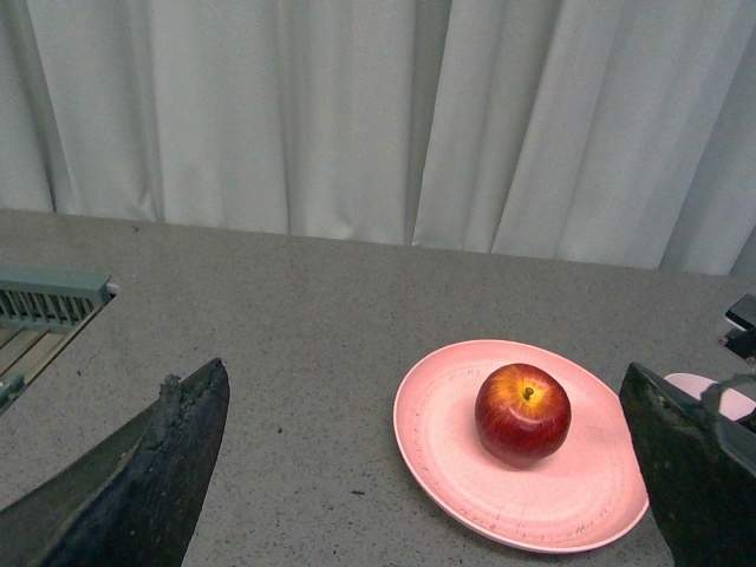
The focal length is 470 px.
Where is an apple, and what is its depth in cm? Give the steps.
Pixel: (523, 410)
Opposite edges: (506, 462), (538, 368)
Size in pixels = sqrt((538 - 506)^2 + (462 - 368)^2) = 99 px
Real size: about 8.4 cm
Distance = focal length * real size / size in pixels = 470 * 8.4 / 99 = 39.9 cm
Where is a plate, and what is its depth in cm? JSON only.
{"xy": [581, 499], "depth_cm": 39.0}
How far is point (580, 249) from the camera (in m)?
0.750
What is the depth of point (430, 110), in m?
0.651
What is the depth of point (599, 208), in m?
0.710
